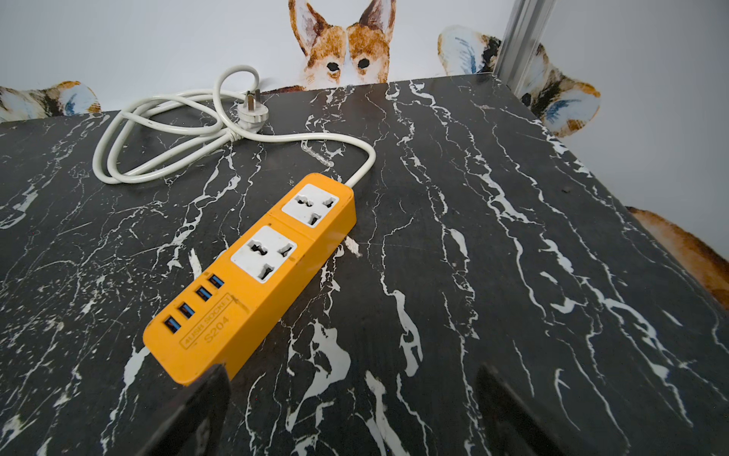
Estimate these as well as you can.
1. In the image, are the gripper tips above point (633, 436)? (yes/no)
yes
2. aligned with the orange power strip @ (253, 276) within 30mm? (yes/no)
no
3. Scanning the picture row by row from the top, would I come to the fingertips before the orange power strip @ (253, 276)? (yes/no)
no
